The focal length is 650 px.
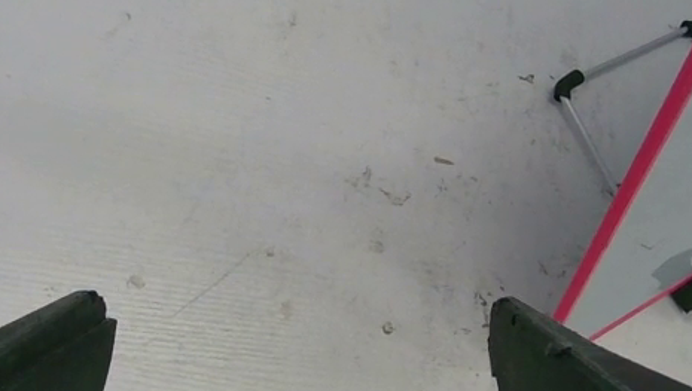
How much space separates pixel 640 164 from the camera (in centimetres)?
23.6

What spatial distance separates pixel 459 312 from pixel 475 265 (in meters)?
0.031

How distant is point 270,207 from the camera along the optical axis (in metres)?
0.355

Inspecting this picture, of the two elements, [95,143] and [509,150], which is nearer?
[95,143]

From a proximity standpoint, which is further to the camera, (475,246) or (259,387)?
(475,246)

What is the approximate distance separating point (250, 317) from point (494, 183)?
0.173m

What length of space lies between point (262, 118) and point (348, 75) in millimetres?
63

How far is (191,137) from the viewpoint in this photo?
1.161ft

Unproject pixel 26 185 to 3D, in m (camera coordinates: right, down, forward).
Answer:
(-0.163, -0.005, 0.320)

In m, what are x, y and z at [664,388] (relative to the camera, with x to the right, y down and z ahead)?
(0.045, 0.027, 0.091)

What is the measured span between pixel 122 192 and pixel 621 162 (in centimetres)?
31.7

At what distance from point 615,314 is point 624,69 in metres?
0.191

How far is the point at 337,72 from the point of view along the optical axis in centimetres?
39.4

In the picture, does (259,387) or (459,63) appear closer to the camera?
(259,387)

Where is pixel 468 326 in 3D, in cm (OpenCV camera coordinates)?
(6.9, 7.5, 36.7)

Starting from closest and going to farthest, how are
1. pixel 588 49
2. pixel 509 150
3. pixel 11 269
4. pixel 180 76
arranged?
pixel 11 269 → pixel 180 76 → pixel 509 150 → pixel 588 49

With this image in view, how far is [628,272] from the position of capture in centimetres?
31.6

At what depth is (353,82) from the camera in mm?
395

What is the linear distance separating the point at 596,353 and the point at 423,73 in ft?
1.060

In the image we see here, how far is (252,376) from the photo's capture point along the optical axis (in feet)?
1.061

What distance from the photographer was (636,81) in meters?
0.463

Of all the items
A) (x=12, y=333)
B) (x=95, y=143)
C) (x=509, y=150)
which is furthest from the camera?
(x=509, y=150)

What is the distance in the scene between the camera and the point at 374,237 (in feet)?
1.204
